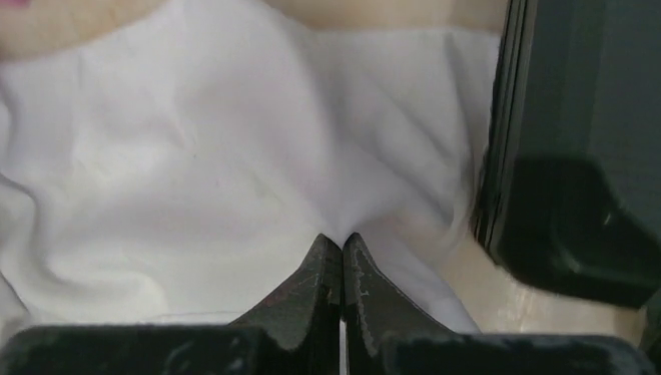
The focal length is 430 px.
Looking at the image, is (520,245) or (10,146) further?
(10,146)

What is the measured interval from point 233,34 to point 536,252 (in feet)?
0.623

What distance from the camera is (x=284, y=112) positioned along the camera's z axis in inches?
9.06

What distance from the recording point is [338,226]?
0.685 feet

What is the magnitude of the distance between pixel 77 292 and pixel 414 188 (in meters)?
0.208

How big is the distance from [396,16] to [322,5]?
0.047m

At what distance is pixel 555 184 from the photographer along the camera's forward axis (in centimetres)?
14.5

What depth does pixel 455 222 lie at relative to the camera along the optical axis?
235mm

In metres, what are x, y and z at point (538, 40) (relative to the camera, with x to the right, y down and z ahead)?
(0.079, -0.055, 0.158)

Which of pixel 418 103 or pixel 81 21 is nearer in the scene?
pixel 418 103

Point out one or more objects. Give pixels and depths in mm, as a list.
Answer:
- cloth (178,155): 254 mm

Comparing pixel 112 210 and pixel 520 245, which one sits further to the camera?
pixel 112 210

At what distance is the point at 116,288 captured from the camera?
25.8cm

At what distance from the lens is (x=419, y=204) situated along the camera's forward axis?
224 millimetres

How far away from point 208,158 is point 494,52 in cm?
17.5

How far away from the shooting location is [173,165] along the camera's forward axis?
255 millimetres

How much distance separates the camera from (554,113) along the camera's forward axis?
148 millimetres

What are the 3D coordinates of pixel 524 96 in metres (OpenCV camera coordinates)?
(0.073, -0.034, 0.159)
